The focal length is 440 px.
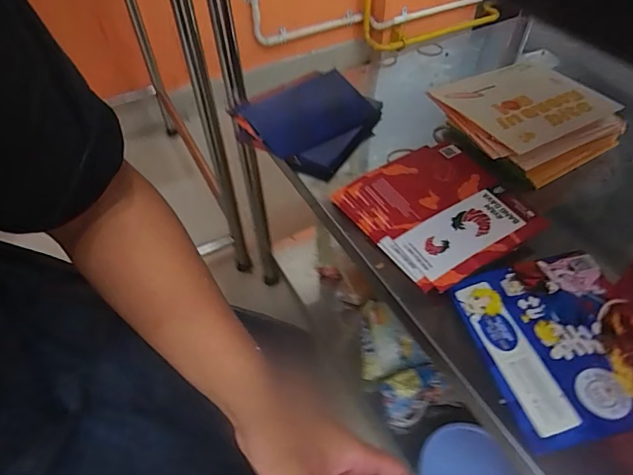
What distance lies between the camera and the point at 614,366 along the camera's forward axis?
0.389 m

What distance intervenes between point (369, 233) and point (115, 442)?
372 mm

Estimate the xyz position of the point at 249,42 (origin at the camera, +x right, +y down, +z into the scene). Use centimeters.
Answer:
(-21.9, -63.6, 143.2)

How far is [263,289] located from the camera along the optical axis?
41.89 inches

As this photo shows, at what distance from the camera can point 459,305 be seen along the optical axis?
0.451 meters

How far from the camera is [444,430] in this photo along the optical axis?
626 millimetres

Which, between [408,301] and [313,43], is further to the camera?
[313,43]

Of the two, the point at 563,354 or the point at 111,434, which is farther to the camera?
the point at 111,434

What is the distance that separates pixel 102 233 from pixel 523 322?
388mm

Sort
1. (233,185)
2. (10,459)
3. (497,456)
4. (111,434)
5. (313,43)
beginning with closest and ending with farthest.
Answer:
1. (10,459)
2. (111,434)
3. (497,456)
4. (233,185)
5. (313,43)

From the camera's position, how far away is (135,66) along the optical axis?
1.252 m

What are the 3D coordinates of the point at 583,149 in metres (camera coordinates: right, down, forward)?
(0.346, -0.114, 0.568)

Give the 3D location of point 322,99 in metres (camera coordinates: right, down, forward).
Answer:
(0.009, -0.212, 0.672)

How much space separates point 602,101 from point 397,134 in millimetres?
302

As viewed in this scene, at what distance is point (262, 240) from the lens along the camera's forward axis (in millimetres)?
984

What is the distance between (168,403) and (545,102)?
0.590 m

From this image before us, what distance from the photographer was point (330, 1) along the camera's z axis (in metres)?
1.661

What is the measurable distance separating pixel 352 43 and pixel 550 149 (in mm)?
1235

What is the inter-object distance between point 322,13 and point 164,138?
0.835 m

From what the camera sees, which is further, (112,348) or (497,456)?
(497,456)

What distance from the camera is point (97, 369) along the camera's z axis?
47.1 centimetres

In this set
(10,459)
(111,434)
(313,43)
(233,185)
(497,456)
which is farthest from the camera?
(313,43)

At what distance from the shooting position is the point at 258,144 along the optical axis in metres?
0.626
